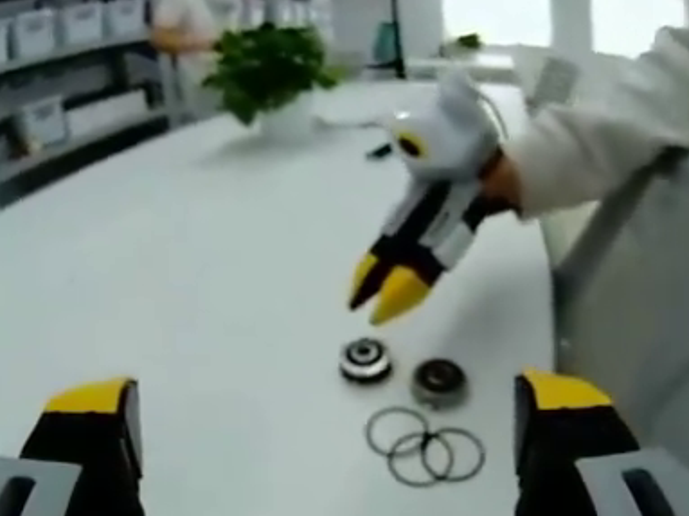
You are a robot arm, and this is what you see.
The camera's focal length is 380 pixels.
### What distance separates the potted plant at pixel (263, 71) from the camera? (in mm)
788 mm

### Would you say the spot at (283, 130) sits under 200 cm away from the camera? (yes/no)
Yes

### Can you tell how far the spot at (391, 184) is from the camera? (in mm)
645 mm

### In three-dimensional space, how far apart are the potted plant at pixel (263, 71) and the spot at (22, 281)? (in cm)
67.2 cm

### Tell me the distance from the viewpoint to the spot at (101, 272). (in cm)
45.2 cm

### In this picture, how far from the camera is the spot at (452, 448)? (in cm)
23.9 cm

